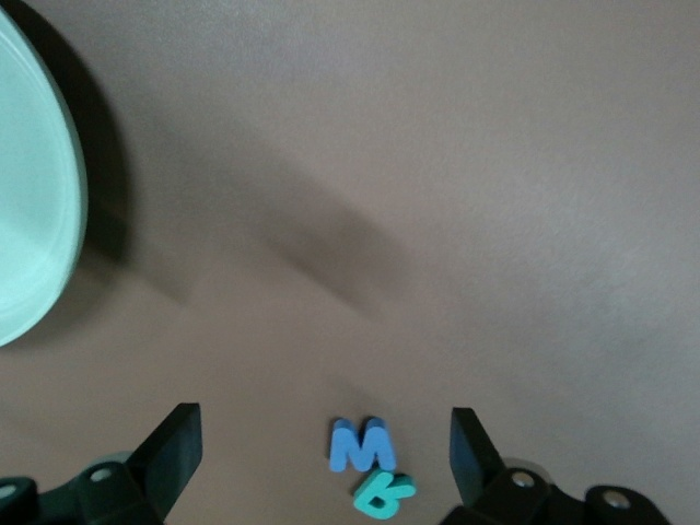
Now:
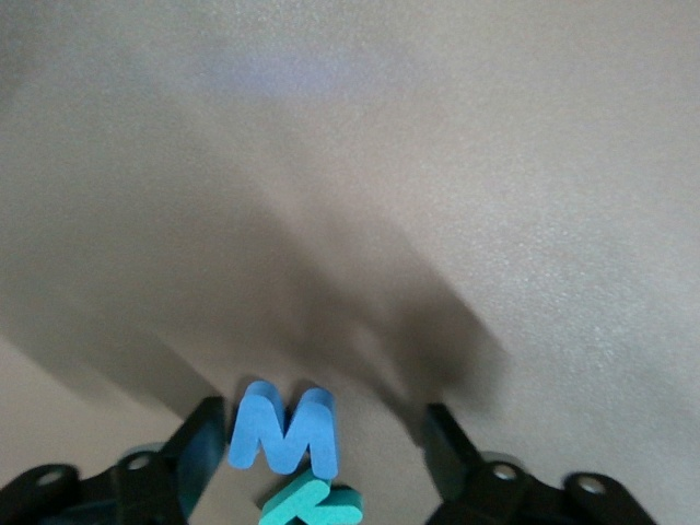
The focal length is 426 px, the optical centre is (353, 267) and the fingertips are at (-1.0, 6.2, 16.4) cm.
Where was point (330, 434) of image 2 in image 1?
[387, 444]
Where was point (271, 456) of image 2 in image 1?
[355, 462]
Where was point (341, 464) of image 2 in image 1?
[397, 460]
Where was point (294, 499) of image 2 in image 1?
[372, 486]
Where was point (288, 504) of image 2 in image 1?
[369, 489]
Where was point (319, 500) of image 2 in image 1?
[387, 484]
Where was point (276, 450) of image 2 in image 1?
[357, 457]
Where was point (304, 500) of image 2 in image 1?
[378, 485]
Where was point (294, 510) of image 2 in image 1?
[374, 492]
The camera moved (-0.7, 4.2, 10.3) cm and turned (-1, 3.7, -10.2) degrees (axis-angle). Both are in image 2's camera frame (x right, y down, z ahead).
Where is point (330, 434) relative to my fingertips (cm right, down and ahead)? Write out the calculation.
Same point in image 1: (387, 444)
Lens distortion: small
Without the rotation = (387, 444) rotated by (1, -3.7, 10.2) degrees = (328, 436)
Disparity in x = 328 - 330 = -2 px, too small to triangulate
Estimated depth ~ 14.1 cm
Right of the camera = (x - centre x) * depth / focal length = (330 - 353) * 14.1 / 426 = -0.8 cm
Down from the camera = (y - centre y) * depth / focal length = (434 - 267) * 14.1 / 426 = 5.5 cm
Offset = (right, down, depth) - fingertips = (-0.8, 5.5, 14.1) - (-1.0, 6.2, 16.4) = (0.2, -0.7, -2.3) cm
Between the fingers? yes
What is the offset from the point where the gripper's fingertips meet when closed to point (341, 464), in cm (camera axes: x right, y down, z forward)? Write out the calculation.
Same point in image 1: (397, 460)
Lens distortion: small, but the point shifts too little to triangulate reliably
Estimated depth ~ 15.4 cm
Right of the camera = (x - centre x) * depth / focal length = (341 - 353) * 15.4 / 426 = -0.4 cm
Down from the camera = (y - centre y) * depth / focal length = (464 - 267) * 15.4 / 426 = 7.1 cm
Offset = (right, down, depth) - fingertips = (-0.4, 7.1, 15.4) - (-1.0, 6.2, 16.4) = (0.6, 0.9, -1.0) cm
Between the fingers? yes
